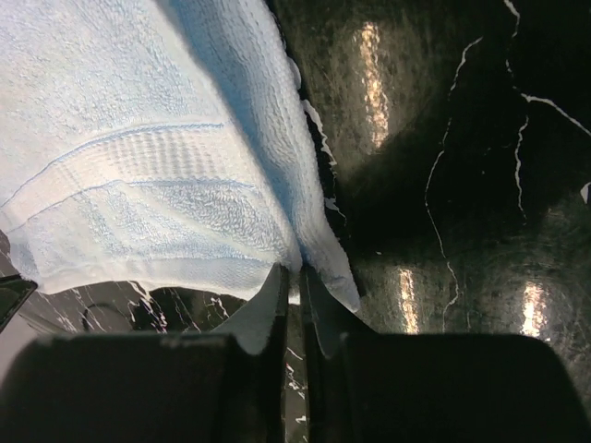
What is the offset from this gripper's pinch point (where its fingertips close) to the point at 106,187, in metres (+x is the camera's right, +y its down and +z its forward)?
(-0.099, -0.039, 0.039)

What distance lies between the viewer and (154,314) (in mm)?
287

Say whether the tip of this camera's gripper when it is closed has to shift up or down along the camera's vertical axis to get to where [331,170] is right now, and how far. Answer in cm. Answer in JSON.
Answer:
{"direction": "up", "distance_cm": 3.7}

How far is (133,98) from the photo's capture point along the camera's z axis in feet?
0.454

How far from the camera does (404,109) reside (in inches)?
3.69

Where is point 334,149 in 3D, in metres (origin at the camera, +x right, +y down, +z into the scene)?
(0.011, -0.024, 0.112)

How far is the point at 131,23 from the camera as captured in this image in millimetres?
118

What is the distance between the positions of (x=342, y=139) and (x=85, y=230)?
7.79 inches

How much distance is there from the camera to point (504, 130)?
0.084m

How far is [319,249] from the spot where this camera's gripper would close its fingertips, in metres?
0.022

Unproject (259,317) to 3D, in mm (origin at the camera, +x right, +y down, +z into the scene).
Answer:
(-10, 23, 89)

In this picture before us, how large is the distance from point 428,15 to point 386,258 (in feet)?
0.246

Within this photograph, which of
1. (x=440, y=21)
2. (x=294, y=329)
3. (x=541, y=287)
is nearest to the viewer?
(x=440, y=21)

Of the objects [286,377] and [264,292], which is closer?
[264,292]

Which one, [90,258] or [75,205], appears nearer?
[75,205]

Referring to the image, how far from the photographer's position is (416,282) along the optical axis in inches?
4.95

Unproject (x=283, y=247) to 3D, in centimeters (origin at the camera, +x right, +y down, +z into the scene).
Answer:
(-0.6, 0.9, 13.9)

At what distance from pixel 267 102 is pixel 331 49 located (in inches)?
1.01

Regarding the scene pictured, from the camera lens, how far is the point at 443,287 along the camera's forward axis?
12.1 centimetres

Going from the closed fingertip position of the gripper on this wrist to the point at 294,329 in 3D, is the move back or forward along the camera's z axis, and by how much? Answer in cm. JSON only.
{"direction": "forward", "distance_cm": 3.7}

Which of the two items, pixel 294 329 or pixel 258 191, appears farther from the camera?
pixel 294 329

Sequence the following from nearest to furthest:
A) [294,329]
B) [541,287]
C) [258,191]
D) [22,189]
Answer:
[541,287] < [258,191] < [294,329] < [22,189]

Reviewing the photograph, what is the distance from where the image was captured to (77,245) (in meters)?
0.252

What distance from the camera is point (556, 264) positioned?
0.096m

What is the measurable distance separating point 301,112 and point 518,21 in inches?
2.26

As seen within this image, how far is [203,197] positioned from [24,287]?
271mm
